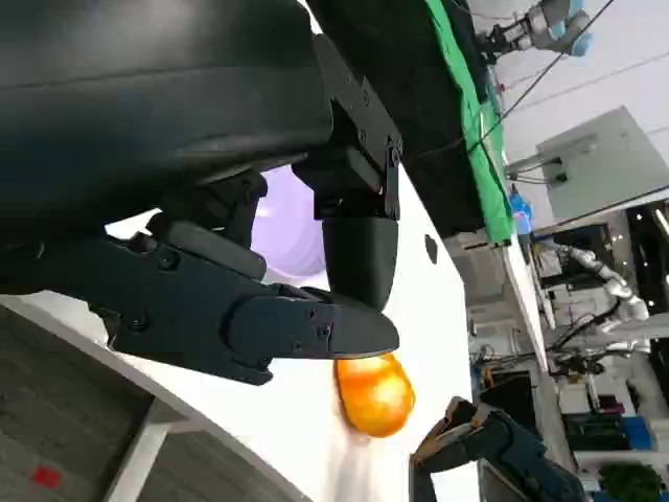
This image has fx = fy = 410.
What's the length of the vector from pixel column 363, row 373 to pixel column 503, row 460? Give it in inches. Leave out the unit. 5.5
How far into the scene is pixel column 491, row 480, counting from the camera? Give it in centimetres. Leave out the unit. 24.5
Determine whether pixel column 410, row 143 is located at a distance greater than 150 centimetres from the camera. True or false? False.
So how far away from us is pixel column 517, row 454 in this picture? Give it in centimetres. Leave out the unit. 24.6
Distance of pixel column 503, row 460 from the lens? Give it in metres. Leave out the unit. 0.246
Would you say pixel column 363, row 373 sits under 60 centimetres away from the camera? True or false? True.
